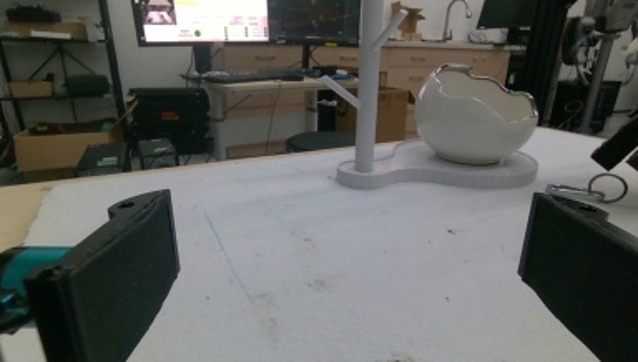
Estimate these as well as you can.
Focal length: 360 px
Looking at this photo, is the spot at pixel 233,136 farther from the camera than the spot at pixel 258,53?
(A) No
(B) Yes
(A)
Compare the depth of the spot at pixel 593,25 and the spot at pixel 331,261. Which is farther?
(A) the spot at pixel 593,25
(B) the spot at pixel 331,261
(A)
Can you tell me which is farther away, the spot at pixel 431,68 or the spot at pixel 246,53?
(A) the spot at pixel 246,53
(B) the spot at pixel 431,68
(B)
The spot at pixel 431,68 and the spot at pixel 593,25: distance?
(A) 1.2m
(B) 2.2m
(A)
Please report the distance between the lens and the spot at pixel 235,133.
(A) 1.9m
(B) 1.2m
(A)
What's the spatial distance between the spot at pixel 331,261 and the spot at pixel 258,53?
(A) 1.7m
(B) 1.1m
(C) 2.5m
(C)
